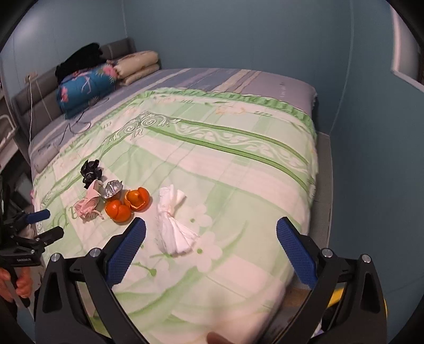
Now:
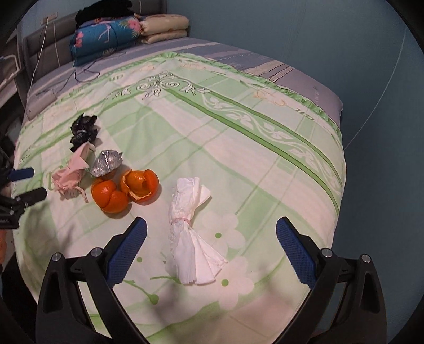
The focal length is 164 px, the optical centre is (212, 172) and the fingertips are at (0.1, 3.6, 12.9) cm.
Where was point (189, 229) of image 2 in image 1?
[169, 217]
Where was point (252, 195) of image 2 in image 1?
[214, 188]
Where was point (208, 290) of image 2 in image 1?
[188, 258]
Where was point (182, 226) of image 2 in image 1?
[164, 216]
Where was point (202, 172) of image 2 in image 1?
[178, 182]
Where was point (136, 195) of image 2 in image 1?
[135, 206]
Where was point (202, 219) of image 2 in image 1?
[180, 213]
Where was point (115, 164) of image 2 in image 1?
[118, 188]
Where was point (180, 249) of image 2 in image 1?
[164, 230]
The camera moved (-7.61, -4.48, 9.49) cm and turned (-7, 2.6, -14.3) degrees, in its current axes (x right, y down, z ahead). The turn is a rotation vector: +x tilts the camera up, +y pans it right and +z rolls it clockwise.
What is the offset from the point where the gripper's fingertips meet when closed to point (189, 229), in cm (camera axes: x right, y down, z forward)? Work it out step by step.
Same point in image 1: (169, 217)
Lens distortion: small
Without the rotation = (169, 217) rotated by (7, -2.6, 14.3) degrees = (155, 184)
Shift in y = 184 - 229 = -45 px
Pixels from centre = 184 - 172 = 12 px
Depth = (focal length * move down - pixels from centre * move ahead) / shift = (164 * (-4.48) - 12 * 9.49) / (-45) = (-734.72 - 113.88) / (-45) = -848.6 / (-45) = 18.9 cm
Right of the camera ~ -2.7 cm
Down from the camera ~ 7.0 cm
From the fingertips = (right, down, depth) - fingertips = (-2.7, 7.0, 18.9) - (0.1, 3.6, 12.9) = (-2.8, 3.4, 6.0) cm
If I closed now, would that point be between the fingertips? no
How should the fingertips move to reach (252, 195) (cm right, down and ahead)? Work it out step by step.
Same point in image 1: (214, 188)
Lens distortion: small
Without the rotation = (214, 188) rotated by (7, -2.6, 14.3) degrees = (205, 167)
Shift in x = 205 - 252 = -47 px
Pixels from centre = 205 - 212 = -7 px
Depth = (focal length * move right - pixels from centre * move ahead) / shift = (164 * (-7.61) - (-7) * 9.49) / (-47) = (-1248.04 - (-66.43)) / (-47) = -1181.61 / (-47) = 25.1 cm
Right of the camera ~ 6.3 cm
Down from the camera ~ 3.6 cm
From the fingertips = (right, down, depth) - fingertips = (6.3, 3.6, 25.1) - (0.1, 3.6, 12.9) = (6.2, 0.0, 12.2) cm
If I closed now, would that point be between the fingertips? no
